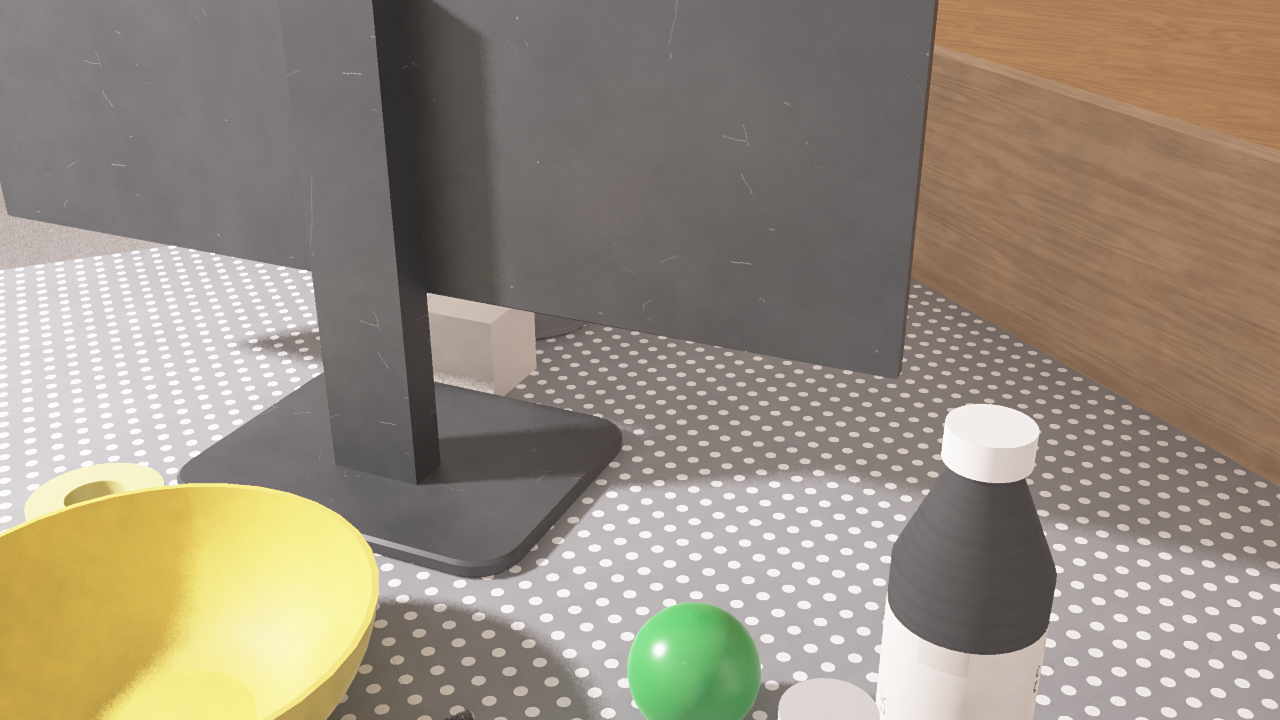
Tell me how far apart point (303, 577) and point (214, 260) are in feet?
1.74

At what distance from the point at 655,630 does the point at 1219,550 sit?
330mm

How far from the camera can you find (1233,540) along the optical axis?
0.67 meters

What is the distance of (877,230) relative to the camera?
0.56m

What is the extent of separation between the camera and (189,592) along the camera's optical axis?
591 mm

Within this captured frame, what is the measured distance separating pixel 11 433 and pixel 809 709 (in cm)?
59.7

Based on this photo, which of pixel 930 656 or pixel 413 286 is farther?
pixel 413 286

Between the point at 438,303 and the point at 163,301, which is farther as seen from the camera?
the point at 163,301

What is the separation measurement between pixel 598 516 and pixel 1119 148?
15.63 inches

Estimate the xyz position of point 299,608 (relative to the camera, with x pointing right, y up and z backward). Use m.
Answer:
(-0.156, -0.114, -0.577)

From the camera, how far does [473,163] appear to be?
2.069ft

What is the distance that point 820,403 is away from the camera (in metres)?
0.81

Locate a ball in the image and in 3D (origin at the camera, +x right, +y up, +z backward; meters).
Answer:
(694, 665), at (0.022, -0.123, -0.505)

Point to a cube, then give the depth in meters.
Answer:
(480, 344), 0.795 meters

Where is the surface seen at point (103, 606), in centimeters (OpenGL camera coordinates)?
(-24.8, -11.4, -57.9)

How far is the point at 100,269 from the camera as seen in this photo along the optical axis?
102.0cm

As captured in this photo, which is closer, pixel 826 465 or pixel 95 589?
pixel 95 589

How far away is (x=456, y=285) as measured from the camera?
666 mm

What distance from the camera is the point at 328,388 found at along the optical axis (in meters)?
0.70
